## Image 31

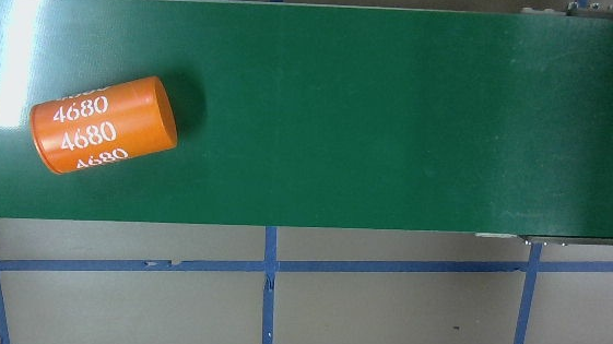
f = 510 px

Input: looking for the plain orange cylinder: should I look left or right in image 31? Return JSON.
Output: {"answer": "left"}
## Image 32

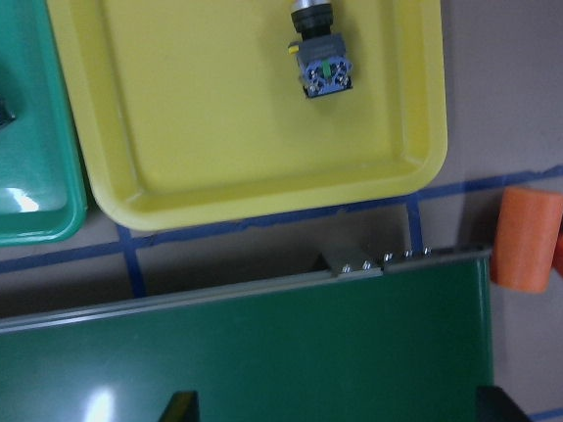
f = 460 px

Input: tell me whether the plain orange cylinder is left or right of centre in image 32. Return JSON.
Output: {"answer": "right"}
